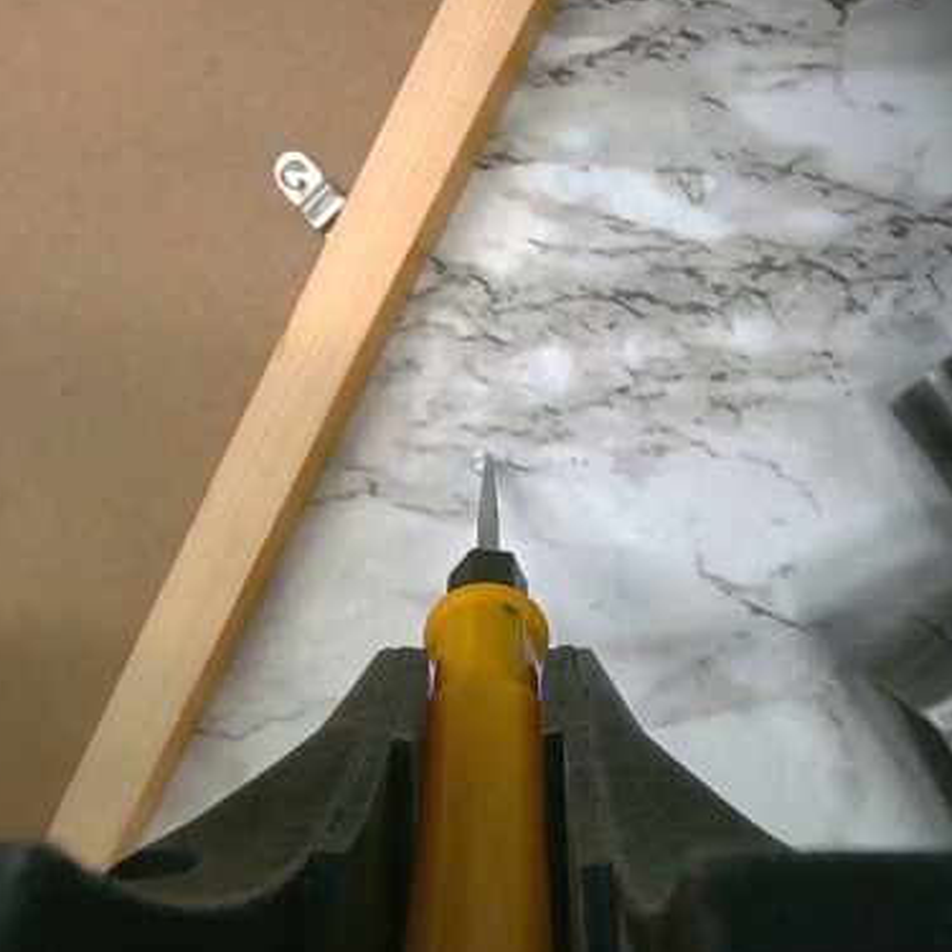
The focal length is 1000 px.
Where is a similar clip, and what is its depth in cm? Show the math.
Position in the image: (308, 186)
Endpoints: (277, 159), (334, 216)
Size in the image = √((334 − 277)² + (216 − 159)²) = 81 px
True size ≈ 1.6 cm
Depth = focal length × true size / size in the image = 1000 × 1.6 / 81 = 19.8 cm
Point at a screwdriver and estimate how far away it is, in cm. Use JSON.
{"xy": [481, 869], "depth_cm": 10.2}
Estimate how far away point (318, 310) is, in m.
0.192
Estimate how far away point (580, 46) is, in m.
0.194
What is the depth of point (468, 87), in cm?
18.0
